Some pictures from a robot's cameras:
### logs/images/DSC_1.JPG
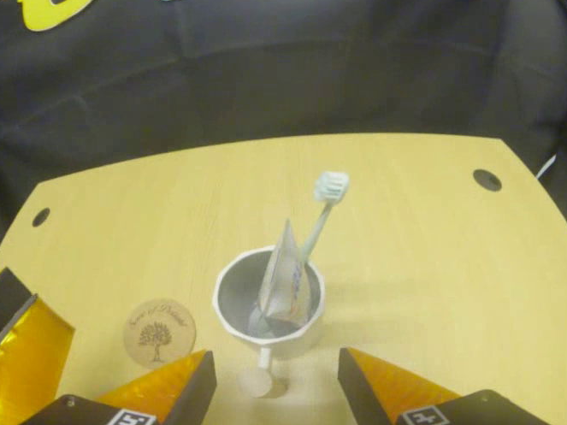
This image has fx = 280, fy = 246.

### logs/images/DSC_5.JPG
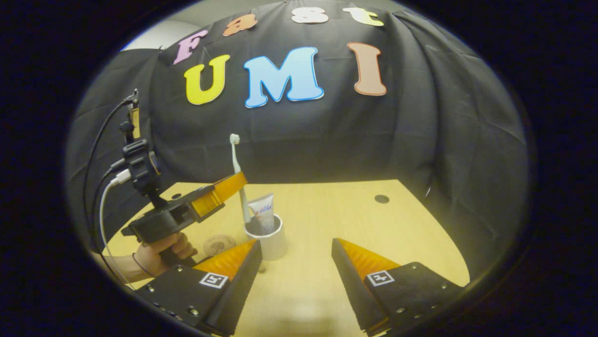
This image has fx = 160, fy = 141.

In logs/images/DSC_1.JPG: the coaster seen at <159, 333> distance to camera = 235mm
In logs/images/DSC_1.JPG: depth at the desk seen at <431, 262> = 272mm
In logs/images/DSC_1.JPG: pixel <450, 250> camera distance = 279mm
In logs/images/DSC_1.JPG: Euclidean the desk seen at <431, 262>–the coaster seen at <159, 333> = 308mm
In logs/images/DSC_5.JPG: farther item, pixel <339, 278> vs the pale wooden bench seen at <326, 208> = the pale wooden bench seen at <326, 208>
